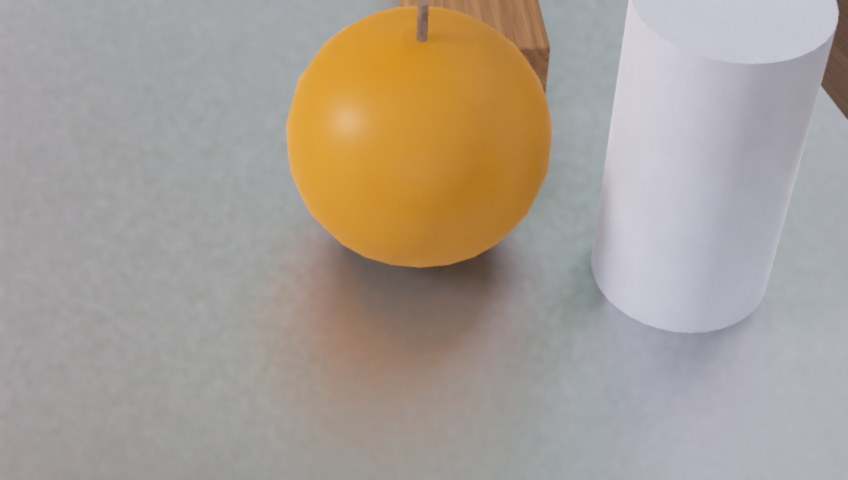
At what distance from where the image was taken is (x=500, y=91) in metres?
0.338

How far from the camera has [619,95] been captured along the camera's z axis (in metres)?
0.332

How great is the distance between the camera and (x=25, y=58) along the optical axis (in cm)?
42.7

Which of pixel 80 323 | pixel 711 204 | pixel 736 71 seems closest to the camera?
pixel 736 71

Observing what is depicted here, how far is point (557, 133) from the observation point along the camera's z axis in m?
0.409

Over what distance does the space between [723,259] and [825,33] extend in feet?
0.193

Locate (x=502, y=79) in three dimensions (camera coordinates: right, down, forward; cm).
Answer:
(1.8, -3.7, 34.0)

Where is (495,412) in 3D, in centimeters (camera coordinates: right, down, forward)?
(1.6, 3.9, 34.0)

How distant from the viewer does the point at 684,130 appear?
31.7 centimetres

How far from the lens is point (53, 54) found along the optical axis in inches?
16.88

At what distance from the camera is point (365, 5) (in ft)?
1.474

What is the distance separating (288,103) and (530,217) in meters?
0.079

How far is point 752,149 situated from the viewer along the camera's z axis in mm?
318

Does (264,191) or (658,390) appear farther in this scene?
(264,191)

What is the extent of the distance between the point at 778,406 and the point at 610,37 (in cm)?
14.1

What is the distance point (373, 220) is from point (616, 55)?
0.415ft

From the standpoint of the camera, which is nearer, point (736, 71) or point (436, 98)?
point (736, 71)

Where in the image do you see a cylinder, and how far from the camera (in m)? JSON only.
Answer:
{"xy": [705, 154], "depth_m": 0.319}
